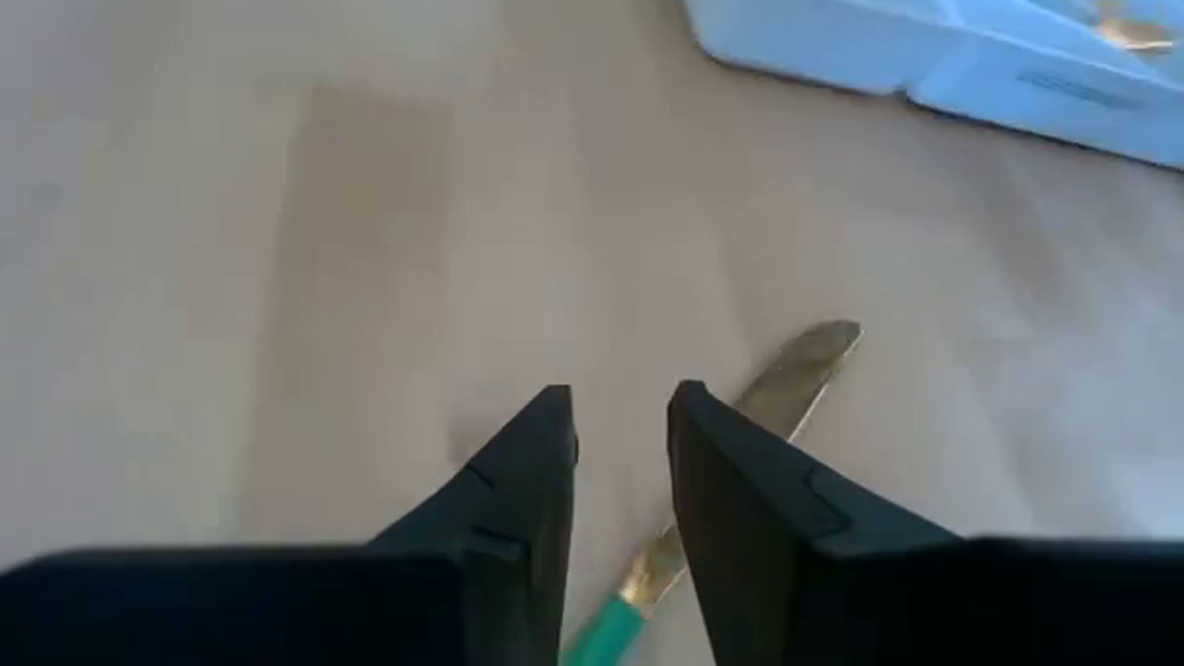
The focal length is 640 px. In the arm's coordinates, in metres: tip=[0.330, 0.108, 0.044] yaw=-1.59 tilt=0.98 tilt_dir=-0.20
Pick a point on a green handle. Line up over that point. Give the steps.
Green handle: pixel (612, 629)
Where the gripper would land: (539, 516)
Offset right in the image ≈ 0.017 m
Offset up in the image ≈ -0.025 m
Image right, in the arm's axes = (cos(yaw), sin(yaw)) = (cos(-1.59), sin(-1.59)) = (-0.019, -1.000)
Image up, in the arm's axes = (-sin(yaw), cos(yaw)) = (1.000, -0.019)
Move = offset right * image right + offset up * image up = 0.017 * (-0.019, -1.000) + (-0.025) * (1.000, -0.019) = (-0.025, -0.017) m
Target = tip + move = (0.330, 0.108) + (-0.025, -0.017) = (0.305, 0.091) m
Distance to move = sqrt((-0.025)^2 + (-0.017)^2) = 0.030 m
Already lined up (within 0.02 m)? 0.030 >= 0.02, so no
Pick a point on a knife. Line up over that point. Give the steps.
Knife: pixel (782, 395)
Where the gripper would land: (539, 516)
Offset right in the image ≈ 0.075 m
Offset up in the image ≈ 0.042 m
Image right, in the arm's axes = (cos(yaw), sin(yaw)) = (cos(-1.59), sin(-1.59)) = (-0.019, -1.000)
Image up, in the arm's axes = (-sin(yaw), cos(yaw)) = (1.000, -0.019)
Move = offset right * image right + offset up * image up = 0.075 * (-0.019, -1.000) + 0.042 * (1.000, -0.019) = (0.041, -0.076) m
Target = tip + move = (0.330, 0.108) + (0.041, -0.076) = (0.371, 0.032) m
Distance to move = sqrt(0.041^2 + (-0.076)^2) = 0.086 m
Already lined up (within 0.02 m)? 0.086 >= 0.02, so no
